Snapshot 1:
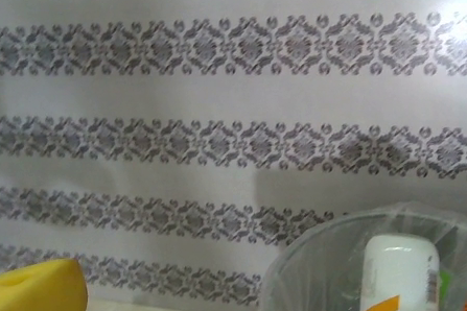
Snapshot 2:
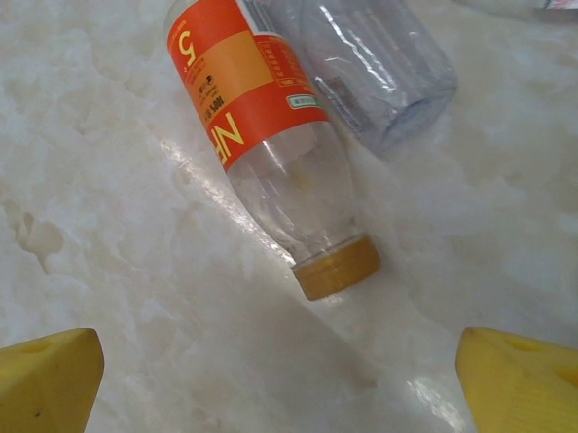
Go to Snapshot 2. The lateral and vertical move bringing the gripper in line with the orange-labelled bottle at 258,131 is 9mm left and 28mm up.
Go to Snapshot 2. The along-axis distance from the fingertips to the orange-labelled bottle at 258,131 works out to 95mm.
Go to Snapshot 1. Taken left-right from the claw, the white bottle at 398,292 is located 97mm right.
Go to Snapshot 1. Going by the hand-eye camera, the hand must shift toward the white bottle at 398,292 down.
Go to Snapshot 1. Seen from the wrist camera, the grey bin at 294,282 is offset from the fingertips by 12mm right.
